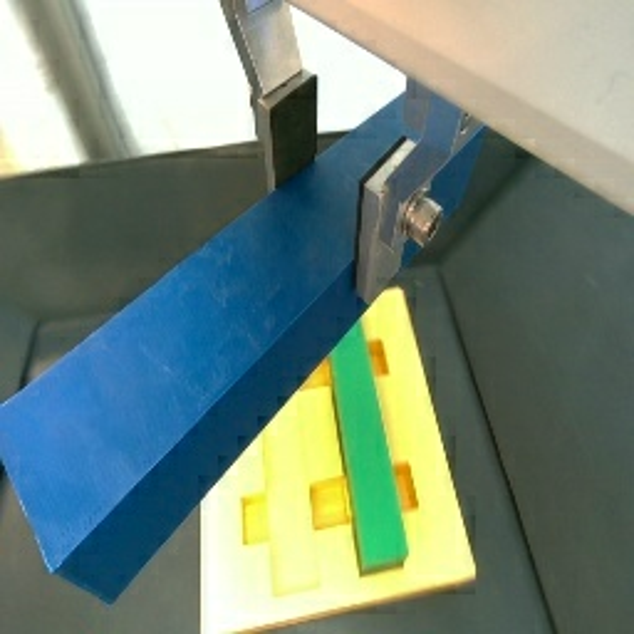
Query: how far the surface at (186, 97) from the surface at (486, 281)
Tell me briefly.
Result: They're about 40.7 centimeters apart.
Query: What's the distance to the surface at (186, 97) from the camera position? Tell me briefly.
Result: It's roughly 48.3 centimeters from the lens.
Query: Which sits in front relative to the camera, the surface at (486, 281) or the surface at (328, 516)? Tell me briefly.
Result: Should be the surface at (328, 516).
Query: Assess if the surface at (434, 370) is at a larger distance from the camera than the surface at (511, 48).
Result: Yes.
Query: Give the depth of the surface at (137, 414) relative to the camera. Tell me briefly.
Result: Estimated at 10.9 centimeters.
